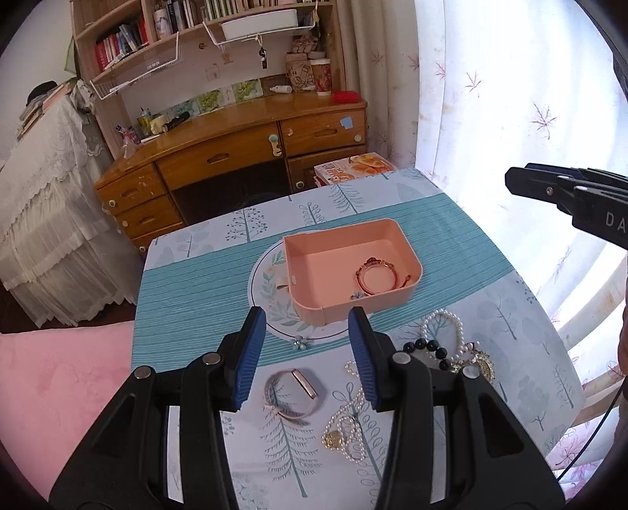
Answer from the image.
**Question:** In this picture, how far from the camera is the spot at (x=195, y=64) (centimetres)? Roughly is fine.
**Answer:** 92 centimetres

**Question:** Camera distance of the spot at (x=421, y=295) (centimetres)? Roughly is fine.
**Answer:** 32 centimetres

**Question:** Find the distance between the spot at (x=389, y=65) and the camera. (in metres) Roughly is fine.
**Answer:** 0.62 metres

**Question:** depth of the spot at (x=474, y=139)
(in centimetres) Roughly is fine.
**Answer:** 41 centimetres

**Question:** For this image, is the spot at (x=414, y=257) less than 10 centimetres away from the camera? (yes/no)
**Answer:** no

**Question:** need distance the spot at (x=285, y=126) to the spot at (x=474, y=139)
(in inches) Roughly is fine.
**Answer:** 25 inches

